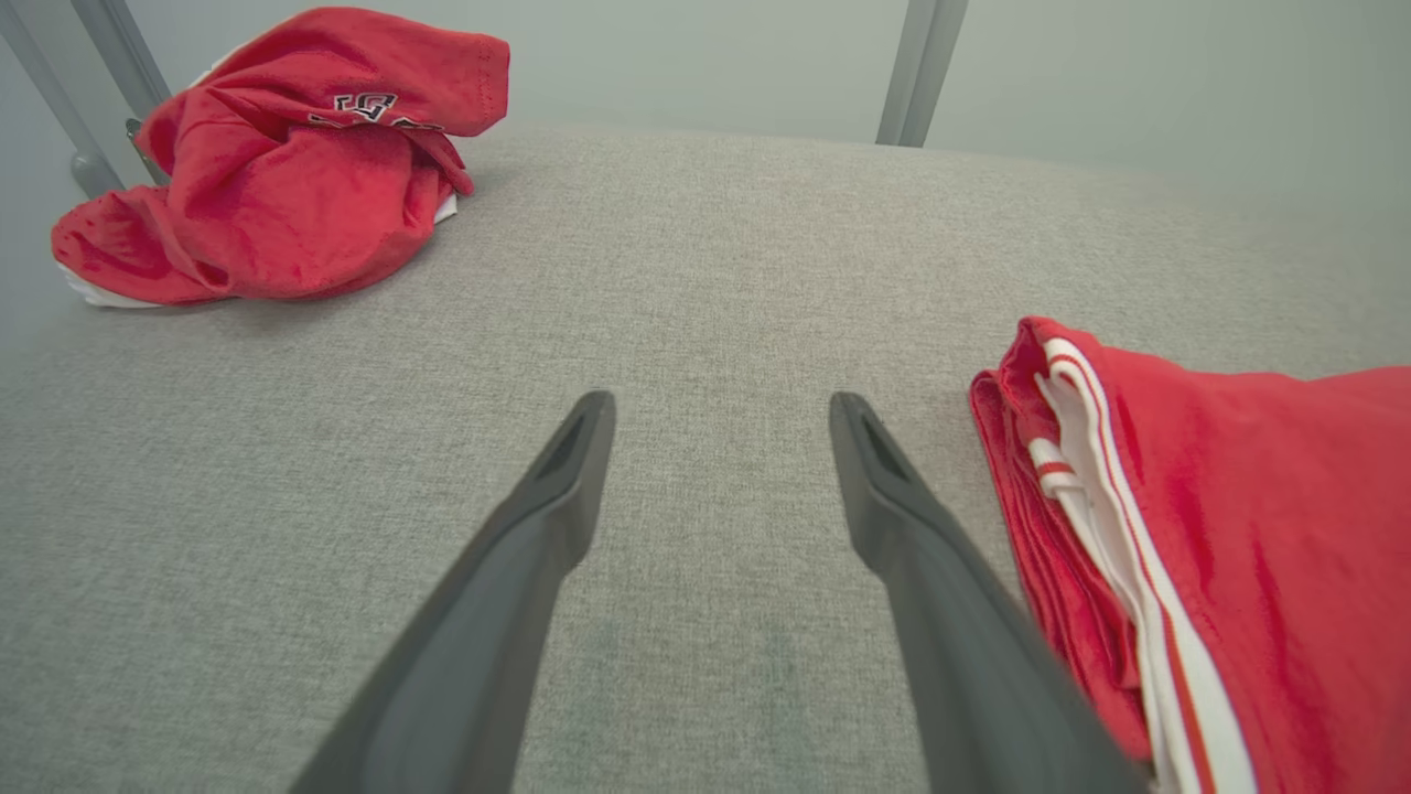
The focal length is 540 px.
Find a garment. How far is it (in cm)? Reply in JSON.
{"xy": [301, 147], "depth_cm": 21.6}
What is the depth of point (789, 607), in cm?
15.3
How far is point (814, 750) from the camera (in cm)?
13.3
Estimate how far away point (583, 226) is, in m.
0.275
